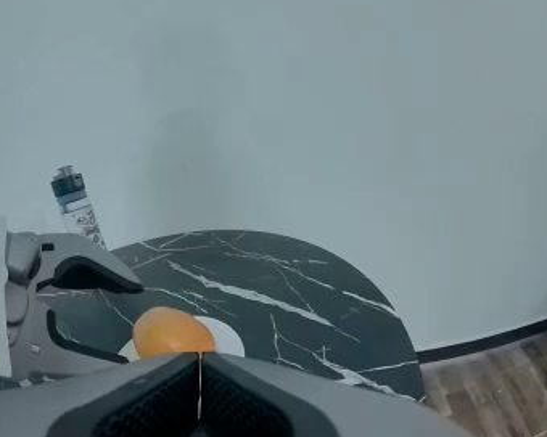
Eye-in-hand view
Question: Give the depth of point (89,310) relative to the camera. Tell me briefly.
Answer: Maybe 326 mm.

Question: Tell me the distance from the camera to point (386,320). Answer in a sentence.
Answer: Its depth is about 278 mm.

Question: I'd like to know the distance between point (89,310) and point (340,236). Tell me briefly.
Answer: Best guess: 695 mm.

Question: Of point (340,236) and point (69,261), which lies nearer to the camera? Answer in a sentence.
Answer: Point (69,261) is closer.

Question: I want the one farther from the camera, point (383,49) or point (234,306). Answer in a sentence.
Answer: The more distant is point (383,49).

Question: How far is point (105,137) from me, looking through this camera? Answer in a sentence.
Answer: It's roughly 669 mm from the lens.

